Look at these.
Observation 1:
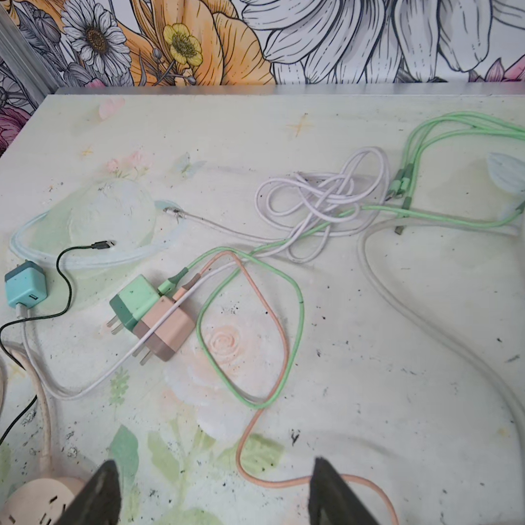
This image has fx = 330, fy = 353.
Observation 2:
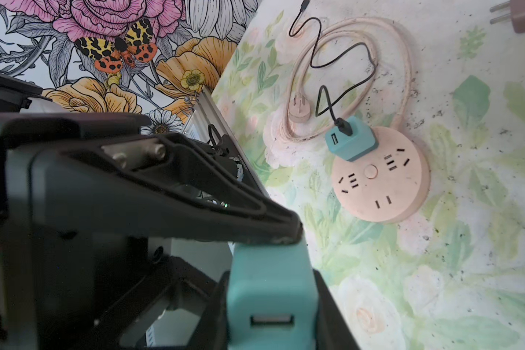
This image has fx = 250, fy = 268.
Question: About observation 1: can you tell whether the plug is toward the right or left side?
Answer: left

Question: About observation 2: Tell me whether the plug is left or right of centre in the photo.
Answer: right

